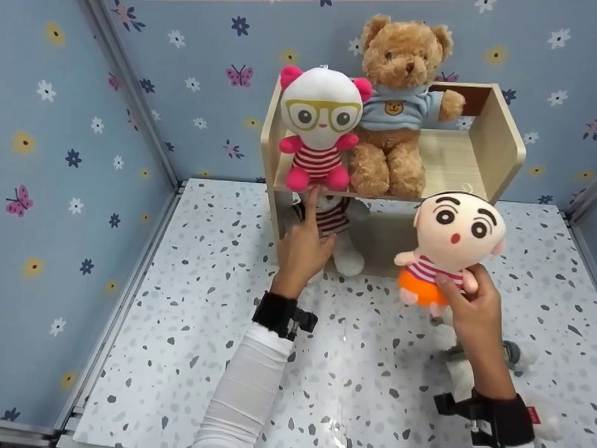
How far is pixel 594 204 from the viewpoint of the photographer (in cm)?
87.7

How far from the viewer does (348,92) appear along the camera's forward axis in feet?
1.579

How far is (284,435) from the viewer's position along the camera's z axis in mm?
611

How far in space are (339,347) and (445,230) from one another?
391 mm

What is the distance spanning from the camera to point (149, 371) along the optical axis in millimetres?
689

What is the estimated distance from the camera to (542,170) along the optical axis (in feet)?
2.805

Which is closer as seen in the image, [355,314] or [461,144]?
[461,144]

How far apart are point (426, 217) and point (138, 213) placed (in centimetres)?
77.6

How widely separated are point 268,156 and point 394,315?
18.35 inches

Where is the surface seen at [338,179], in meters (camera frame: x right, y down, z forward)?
(0.069, -0.077, 0.568)

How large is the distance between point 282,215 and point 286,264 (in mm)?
234

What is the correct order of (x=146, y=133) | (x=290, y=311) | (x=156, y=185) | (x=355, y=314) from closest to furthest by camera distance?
(x=290, y=311), (x=355, y=314), (x=146, y=133), (x=156, y=185)

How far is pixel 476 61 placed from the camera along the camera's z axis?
0.683m

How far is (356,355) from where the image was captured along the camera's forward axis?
69.7 cm

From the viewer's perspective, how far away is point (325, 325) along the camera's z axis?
0.742m

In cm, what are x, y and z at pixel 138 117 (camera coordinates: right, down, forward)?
(-41.4, -27.7, 85.9)

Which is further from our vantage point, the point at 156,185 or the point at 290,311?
the point at 156,185

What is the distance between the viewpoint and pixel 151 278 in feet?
2.710

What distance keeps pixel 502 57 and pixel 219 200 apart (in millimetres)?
771

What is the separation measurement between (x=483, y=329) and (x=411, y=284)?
0.354ft

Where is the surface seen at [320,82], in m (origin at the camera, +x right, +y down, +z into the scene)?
(0.032, -0.203, 0.474)

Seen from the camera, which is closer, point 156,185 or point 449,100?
point 449,100

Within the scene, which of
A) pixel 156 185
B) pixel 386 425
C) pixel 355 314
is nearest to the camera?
pixel 386 425
